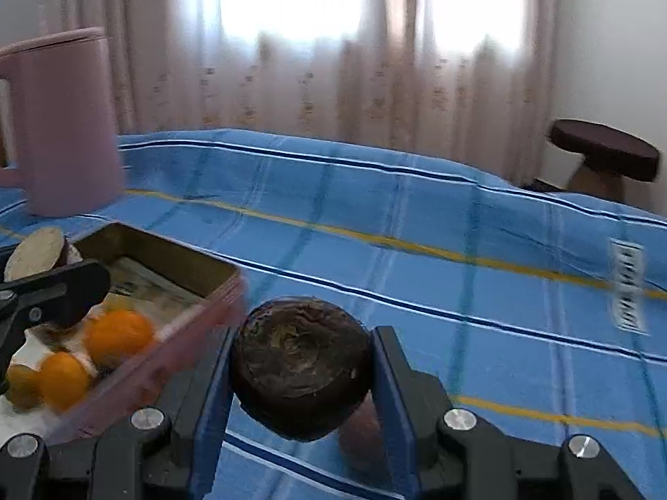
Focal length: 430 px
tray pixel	column 183, row 263
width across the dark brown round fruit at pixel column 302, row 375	0.038 m
